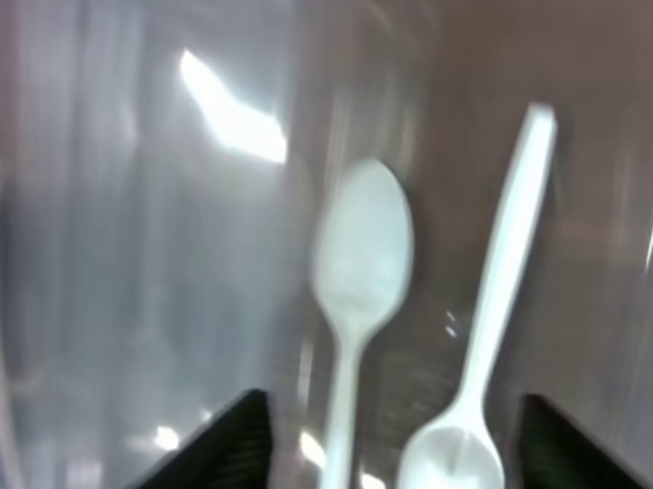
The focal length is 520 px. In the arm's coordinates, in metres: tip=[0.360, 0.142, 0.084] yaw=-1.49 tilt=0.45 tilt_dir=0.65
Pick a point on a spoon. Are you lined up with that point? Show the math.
Spoon: at (362, 260)
Spot straight below the gripper: (462, 310)
Error right in the image ≈ -0.037 m
Error up in the image ≈ 0.018 m
Image right, in the arm's axes = (cos(yaw), sin(yaw)) = (cos(-1.49), sin(-1.49)) = (0.081, -0.997)
Image up, in the arm's axes = (-sin(yaw), cos(yaw)) = (0.997, 0.081)
Move = error right × image right + error up × image up = -0.037 × (0.081, -0.997) + 0.018 × (0.997, 0.081) = (0.015, 0.038) m
New position = tip + move = (0.360, 0.142) + (0.015, 0.038) = (0.375, 0.180) m
Length of the move = √(0.015² + 0.038²) = 0.041 m
Lined up (within 0.02 m)? 0.041 ≥ 0.02, so no
